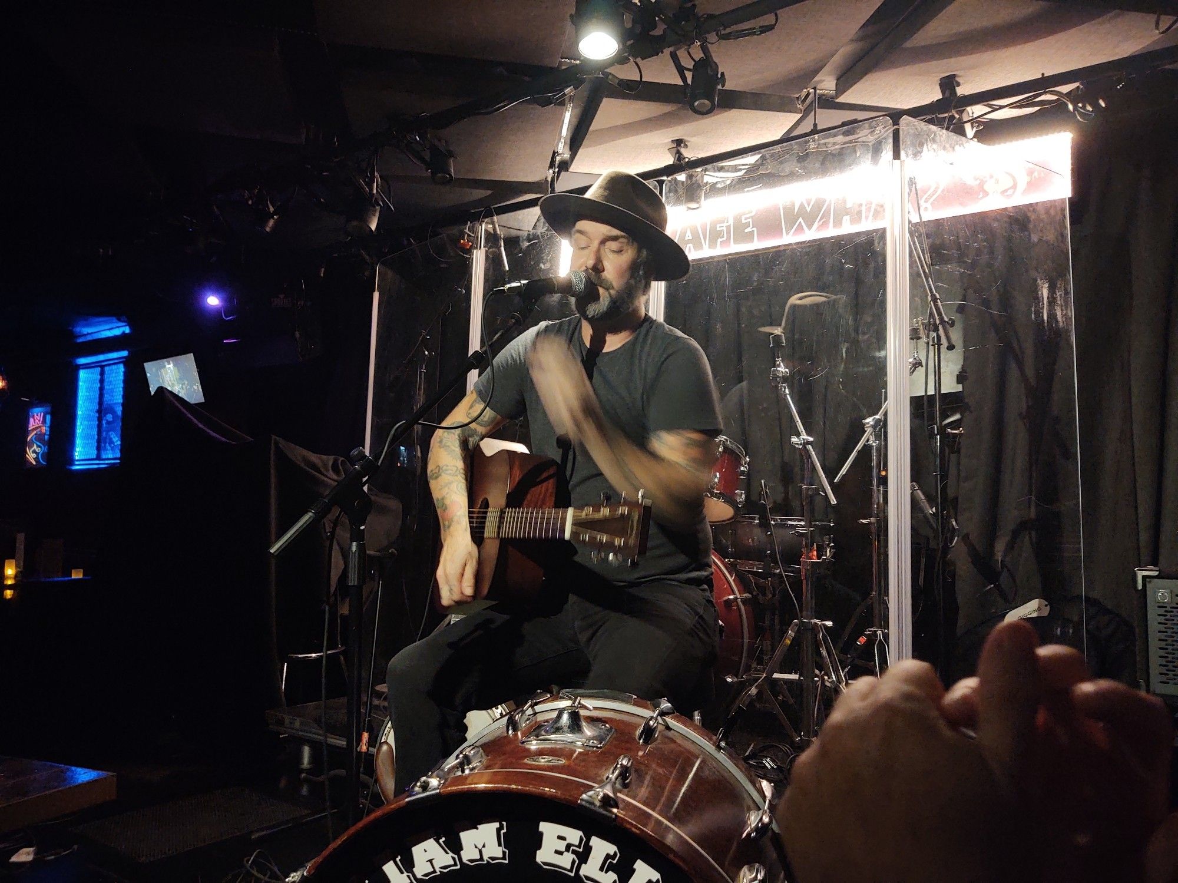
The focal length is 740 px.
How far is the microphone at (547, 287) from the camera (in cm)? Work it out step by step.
Edges: (492, 291), (587, 275)
Physical size across the line of sight ≈ 29.4 cm
Size in the image = √((587 - 492)² + (291 - 275)²) = 96 px
Distance from the camera = focal length × physical size / size in the image = 740 × 29.4 / 96 = 226.6 cm
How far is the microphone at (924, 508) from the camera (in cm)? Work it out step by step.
Edges: (910, 483), (937, 527)
Physical size across the line of sight ≈ 25.1 cm
Size in the image = √((937 - 910)² + (527 - 483)²) = 52 px
Distance from the camera = focal length × physical size / size in the image = 740 × 25.1 / 52 = 357.2 cm
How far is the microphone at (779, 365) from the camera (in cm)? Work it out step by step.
Edges: (778, 329), (779, 386)
Physical size across the line of sight ≈ 31.6 cm
Size in the image = √((779 - 778)² + (386 - 329)²) = 57 px
Distance from the camera = focal length × physical size / size in the image = 740 × 31.6 / 57 = 410.2 cm
